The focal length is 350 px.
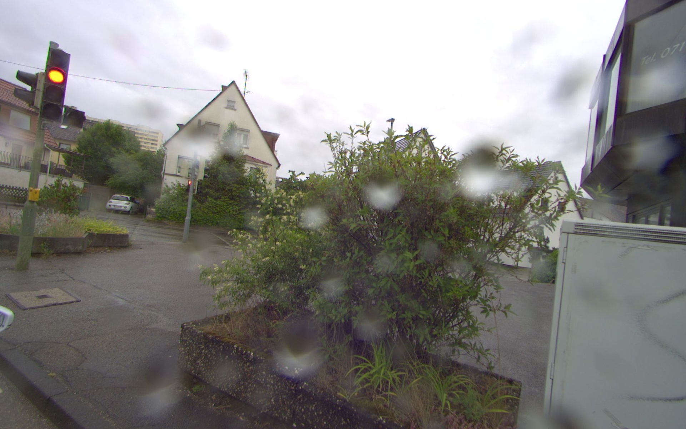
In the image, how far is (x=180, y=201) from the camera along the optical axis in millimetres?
23839

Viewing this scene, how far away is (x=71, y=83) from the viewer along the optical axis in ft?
18.4

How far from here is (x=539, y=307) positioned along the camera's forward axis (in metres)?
7.18

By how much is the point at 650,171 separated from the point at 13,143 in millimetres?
37526

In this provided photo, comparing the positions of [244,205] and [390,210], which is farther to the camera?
[244,205]

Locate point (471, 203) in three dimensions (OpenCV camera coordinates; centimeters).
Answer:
(92, -14, 254)

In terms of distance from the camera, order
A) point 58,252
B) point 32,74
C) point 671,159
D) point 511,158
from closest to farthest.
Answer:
1. point 511,158
2. point 32,74
3. point 58,252
4. point 671,159

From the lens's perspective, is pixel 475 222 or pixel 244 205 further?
pixel 244 205

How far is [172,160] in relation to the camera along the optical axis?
26.3 m

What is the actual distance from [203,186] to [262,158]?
5.48 m

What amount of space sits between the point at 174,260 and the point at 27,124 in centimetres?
3093

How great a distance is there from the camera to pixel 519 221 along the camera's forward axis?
7.67 ft

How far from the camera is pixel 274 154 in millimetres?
28335

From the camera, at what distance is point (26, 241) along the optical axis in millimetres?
5557

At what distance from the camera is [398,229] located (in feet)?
7.89

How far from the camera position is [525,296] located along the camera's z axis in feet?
27.2

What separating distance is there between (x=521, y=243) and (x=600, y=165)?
9.34m

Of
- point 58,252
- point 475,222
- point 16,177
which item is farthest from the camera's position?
point 16,177

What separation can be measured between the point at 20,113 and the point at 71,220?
28671 millimetres

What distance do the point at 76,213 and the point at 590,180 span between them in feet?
48.2

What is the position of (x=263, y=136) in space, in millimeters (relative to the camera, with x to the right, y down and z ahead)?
(-6522, -6753, 28195)

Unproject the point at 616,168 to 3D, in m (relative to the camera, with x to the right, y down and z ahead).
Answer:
(6.77, -1.33, 8.79)

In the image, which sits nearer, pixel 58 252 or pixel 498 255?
pixel 498 255
